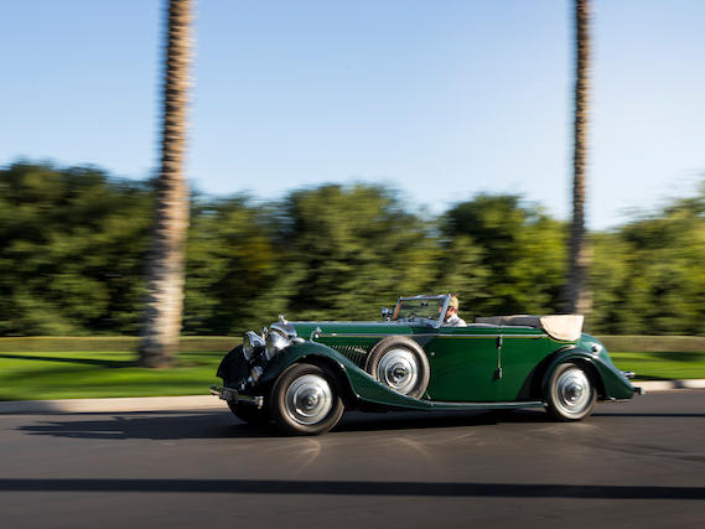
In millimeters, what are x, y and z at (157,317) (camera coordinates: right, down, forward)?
(-3380, 926, 13480)

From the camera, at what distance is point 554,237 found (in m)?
26.6

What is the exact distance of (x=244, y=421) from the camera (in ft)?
29.6

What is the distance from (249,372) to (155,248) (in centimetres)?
612

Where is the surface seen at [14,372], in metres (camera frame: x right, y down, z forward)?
(-5.66, 1.80, 13.00)

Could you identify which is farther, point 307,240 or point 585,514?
point 307,240

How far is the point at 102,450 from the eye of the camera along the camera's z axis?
7.14 metres

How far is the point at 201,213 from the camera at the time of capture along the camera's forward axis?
874 inches

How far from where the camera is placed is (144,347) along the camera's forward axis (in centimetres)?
1347

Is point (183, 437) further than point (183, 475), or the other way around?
point (183, 437)

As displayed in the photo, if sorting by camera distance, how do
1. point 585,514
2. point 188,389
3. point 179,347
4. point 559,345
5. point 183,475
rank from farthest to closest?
point 179,347 > point 188,389 > point 559,345 > point 183,475 > point 585,514

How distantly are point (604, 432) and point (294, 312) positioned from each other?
14.9m

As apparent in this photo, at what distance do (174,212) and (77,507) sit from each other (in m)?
9.07

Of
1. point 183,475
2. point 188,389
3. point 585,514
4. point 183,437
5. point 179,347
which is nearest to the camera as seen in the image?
point 585,514

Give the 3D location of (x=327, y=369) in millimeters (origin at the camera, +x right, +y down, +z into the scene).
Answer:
(-258, 1095, 8056)

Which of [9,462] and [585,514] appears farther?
[9,462]

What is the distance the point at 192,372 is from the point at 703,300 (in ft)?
68.2

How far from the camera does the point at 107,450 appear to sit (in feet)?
23.4

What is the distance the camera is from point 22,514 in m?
4.86

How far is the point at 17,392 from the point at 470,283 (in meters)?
16.0

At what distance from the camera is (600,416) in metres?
9.92

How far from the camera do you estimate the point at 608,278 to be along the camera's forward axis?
25890 millimetres

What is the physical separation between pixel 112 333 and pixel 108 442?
15033 mm
